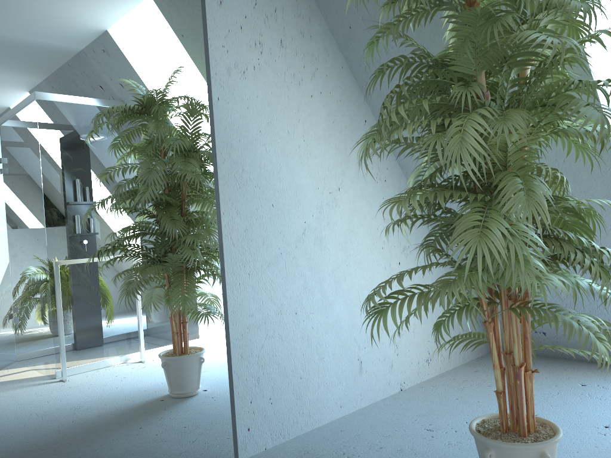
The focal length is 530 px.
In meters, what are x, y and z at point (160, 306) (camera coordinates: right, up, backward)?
(-0.56, -0.30, -2.04)

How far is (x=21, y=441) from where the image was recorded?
1686 millimetres

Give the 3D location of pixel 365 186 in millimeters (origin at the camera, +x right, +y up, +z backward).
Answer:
(328, 233, -2890)

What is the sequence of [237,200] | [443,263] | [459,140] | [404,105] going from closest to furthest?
[459,140]
[404,105]
[443,263]
[237,200]

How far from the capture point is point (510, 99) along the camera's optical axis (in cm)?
168

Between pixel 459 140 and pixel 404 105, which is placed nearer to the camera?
pixel 459 140

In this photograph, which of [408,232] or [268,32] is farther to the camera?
[408,232]

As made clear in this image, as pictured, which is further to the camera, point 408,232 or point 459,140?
point 408,232

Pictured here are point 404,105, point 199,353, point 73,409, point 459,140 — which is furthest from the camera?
point 199,353

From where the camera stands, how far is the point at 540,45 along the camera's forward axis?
148 centimetres

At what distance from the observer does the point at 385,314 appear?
5.11ft

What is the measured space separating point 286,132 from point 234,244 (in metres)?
0.61

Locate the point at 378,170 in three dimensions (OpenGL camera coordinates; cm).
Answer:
(41, 33, -297)

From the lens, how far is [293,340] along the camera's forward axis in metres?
2.48

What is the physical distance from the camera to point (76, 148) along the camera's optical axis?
185 cm

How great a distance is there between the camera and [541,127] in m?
1.66

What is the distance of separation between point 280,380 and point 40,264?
1.16 metres

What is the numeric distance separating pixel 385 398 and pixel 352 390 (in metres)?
0.28

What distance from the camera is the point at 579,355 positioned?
3.32 metres

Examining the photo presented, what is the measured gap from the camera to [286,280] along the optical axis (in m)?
2.47

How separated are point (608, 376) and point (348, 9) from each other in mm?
2474

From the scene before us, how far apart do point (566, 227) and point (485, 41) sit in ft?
2.22

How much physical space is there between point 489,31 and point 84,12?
4.56 ft
